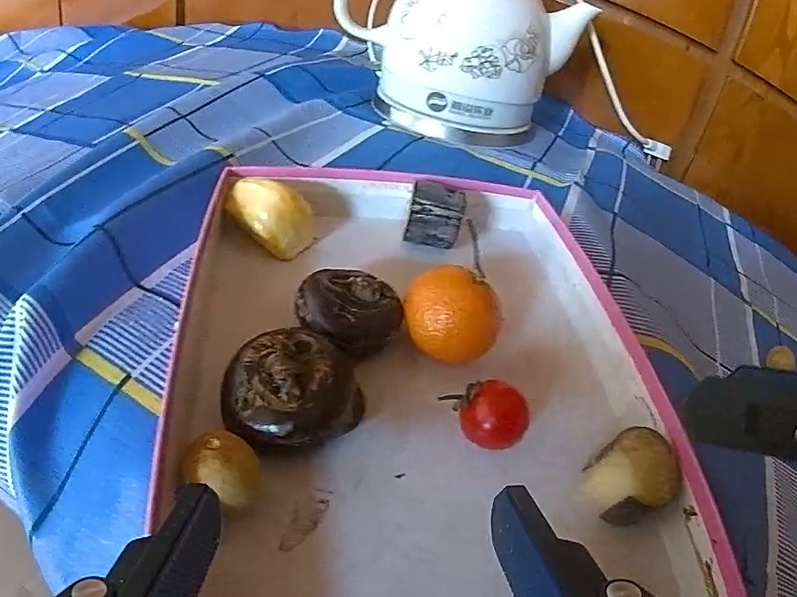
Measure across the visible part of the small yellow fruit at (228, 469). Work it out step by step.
True size ≈ 2.6 cm
Edges: (190, 445), (261, 490)
Apparent size = √((261 - 190)² + (490 - 445)²) = 84 px
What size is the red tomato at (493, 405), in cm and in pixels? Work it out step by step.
True size ≈ 2.6 cm
Edges: (493, 379), (493, 449)
Apparent size = 449 - 379 = 70 px
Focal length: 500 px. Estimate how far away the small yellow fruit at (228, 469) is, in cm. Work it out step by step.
Distance = focal length · true size / apparent size = 500 · 2.6 / 84 = 15.5 cm
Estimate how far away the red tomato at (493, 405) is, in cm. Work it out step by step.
Distance = focal length · true size / apparent size = 500 · 2.6 / 70 = 18.6 cm
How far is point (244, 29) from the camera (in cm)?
59.4
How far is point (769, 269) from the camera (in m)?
0.363
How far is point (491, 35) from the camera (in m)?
0.322
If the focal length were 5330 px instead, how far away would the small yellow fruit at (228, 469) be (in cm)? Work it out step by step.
Distance = focal length · true size / apparent size = 5330 · 2.6 / 84 = 165.0 cm
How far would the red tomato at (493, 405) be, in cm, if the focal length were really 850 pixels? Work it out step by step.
Distance = focal length · true size / apparent size = 850 · 2.6 / 70 = 31.6 cm
